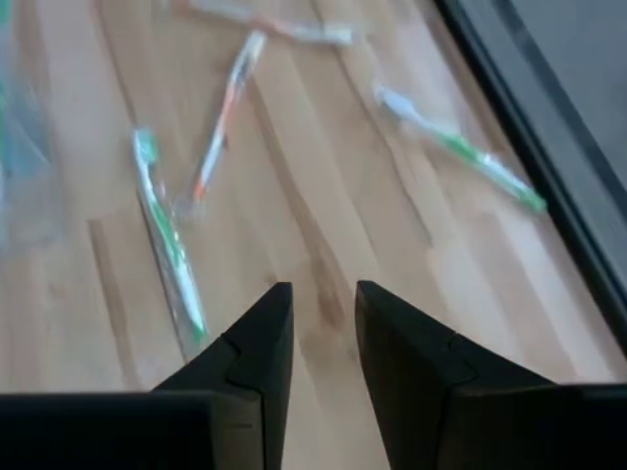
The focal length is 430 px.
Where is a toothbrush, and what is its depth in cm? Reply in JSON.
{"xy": [478, 158], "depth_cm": 40.4}
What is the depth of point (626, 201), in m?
1.487
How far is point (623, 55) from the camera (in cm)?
171.8
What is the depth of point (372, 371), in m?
0.100
